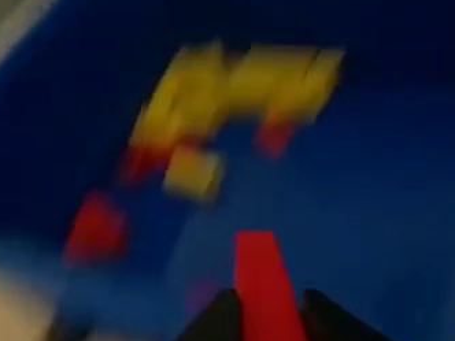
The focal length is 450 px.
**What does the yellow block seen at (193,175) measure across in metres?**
0.066

